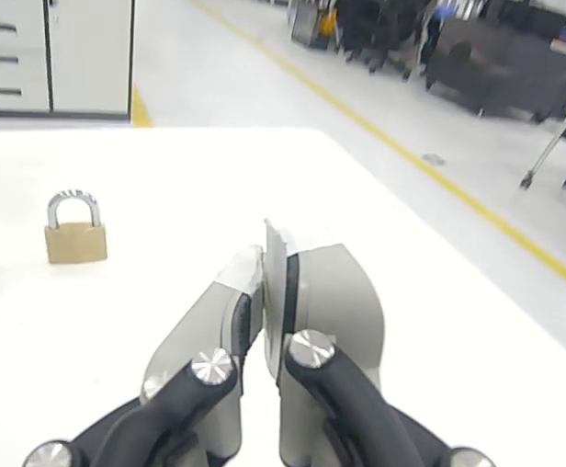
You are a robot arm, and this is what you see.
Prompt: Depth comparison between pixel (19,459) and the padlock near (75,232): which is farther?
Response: padlock near (75,232)

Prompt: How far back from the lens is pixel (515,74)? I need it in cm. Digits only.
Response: 391

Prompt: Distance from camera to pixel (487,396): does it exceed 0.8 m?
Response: No

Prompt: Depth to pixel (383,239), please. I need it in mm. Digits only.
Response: 464

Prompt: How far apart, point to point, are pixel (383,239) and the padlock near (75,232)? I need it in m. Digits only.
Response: 0.30

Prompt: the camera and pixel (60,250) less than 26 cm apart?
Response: No

